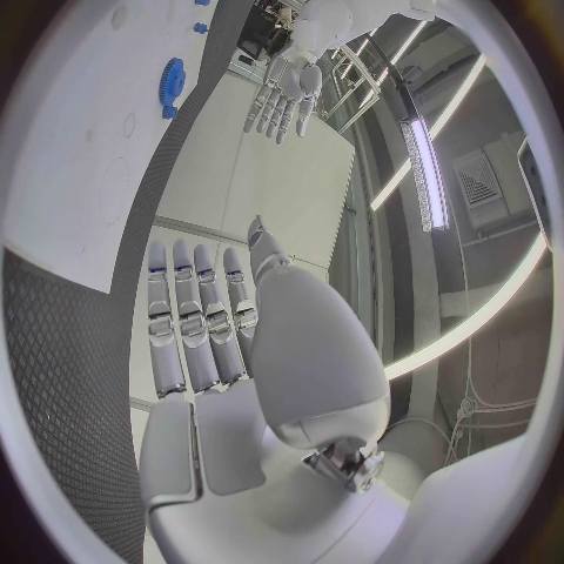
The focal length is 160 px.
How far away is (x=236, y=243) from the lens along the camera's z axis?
36.78 inches

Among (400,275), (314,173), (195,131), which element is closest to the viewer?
(195,131)

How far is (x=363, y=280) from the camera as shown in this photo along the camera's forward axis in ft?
7.125

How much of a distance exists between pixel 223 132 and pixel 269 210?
525mm

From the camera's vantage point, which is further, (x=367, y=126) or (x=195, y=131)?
(x=367, y=126)

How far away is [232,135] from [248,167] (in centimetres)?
21.2

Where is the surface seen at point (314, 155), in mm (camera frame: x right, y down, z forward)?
(286, -770, 1044)

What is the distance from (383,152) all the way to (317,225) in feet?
7.159

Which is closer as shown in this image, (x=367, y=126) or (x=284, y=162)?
(x=284, y=162)

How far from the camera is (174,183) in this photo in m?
0.768

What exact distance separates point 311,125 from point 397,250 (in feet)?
6.323

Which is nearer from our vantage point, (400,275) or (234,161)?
(234,161)

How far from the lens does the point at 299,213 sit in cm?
107.2

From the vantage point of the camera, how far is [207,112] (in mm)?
746

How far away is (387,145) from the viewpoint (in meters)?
1.879

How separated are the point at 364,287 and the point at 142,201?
2.481m

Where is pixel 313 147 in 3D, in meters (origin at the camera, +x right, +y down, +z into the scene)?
(0.278, -0.825, 1.031)

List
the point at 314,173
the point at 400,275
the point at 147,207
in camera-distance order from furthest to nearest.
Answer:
the point at 400,275 > the point at 314,173 > the point at 147,207

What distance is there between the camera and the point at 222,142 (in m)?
0.820

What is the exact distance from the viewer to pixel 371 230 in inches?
82.97

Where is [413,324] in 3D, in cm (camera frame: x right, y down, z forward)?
(183.0, 46.5, 163.2)

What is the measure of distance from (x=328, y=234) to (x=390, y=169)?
1.922 m

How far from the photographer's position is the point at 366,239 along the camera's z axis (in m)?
2.187
